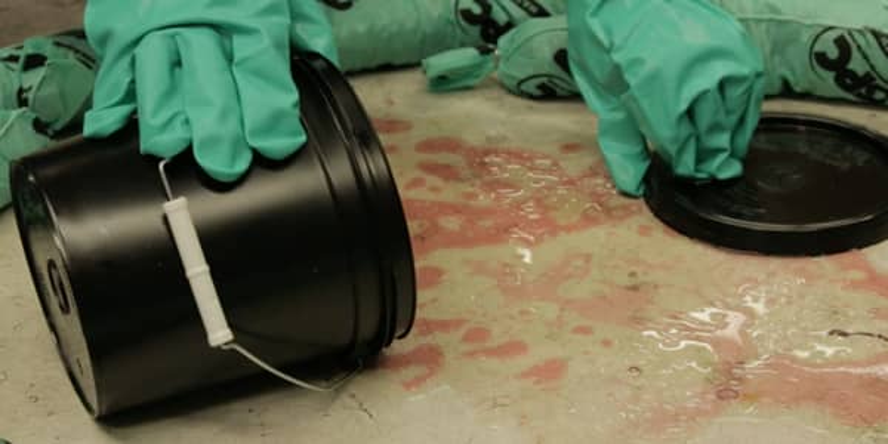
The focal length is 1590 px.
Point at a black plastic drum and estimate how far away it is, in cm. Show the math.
Position in the image: (255, 249)
Opposite edges: (36, 284), (406, 225)
Size in the image = sqrt((406 - 36)^2 + (284 - 225)^2) = 375 px
Physical size: about 22.0 cm
Distance = focal length * physical size / size in the image = 1590 * 22.0 / 375 = 93.3 cm
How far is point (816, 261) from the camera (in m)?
1.11
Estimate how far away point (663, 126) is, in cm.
115.4
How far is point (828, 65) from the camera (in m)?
1.31
